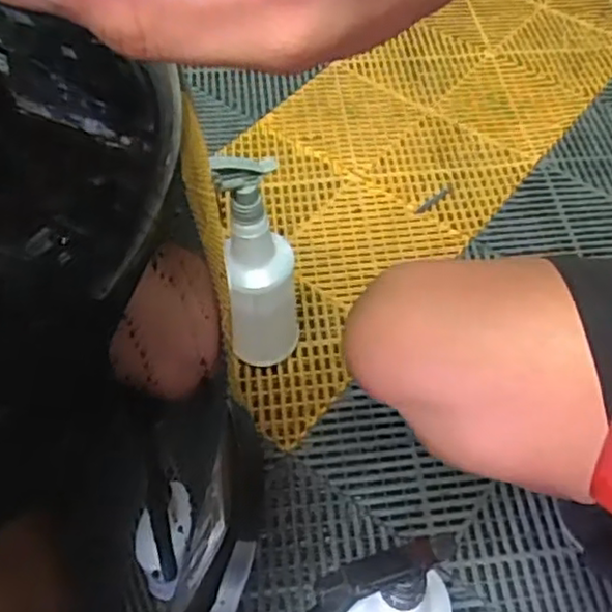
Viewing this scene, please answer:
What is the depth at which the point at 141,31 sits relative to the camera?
0.155m

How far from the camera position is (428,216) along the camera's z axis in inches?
38.62

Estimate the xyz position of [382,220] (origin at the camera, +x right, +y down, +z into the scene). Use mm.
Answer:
(107, -121, 977)

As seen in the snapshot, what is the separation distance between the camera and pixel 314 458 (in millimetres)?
780

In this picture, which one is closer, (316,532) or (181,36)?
(181,36)

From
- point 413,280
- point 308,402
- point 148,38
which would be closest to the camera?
point 148,38

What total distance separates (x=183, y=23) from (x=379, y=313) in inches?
14.12

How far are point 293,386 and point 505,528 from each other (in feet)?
0.919

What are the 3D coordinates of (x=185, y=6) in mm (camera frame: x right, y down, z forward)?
(-26, -66, 153)

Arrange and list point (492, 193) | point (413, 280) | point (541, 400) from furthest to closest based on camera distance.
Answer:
point (492, 193), point (413, 280), point (541, 400)

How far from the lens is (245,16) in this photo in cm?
15.5

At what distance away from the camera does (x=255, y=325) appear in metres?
0.777

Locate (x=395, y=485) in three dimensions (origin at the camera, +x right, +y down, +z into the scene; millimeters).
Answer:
(96, 192, 757)

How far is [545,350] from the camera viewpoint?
0.451 m

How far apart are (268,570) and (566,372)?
0.407 metres

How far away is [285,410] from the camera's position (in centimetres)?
81.6

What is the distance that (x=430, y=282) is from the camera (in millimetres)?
497

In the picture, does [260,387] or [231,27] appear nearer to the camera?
[231,27]

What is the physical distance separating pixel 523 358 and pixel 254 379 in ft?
1.447

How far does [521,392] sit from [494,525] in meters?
0.324

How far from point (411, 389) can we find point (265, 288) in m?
0.280

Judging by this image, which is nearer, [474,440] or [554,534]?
[474,440]

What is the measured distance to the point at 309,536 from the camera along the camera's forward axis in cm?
73.6
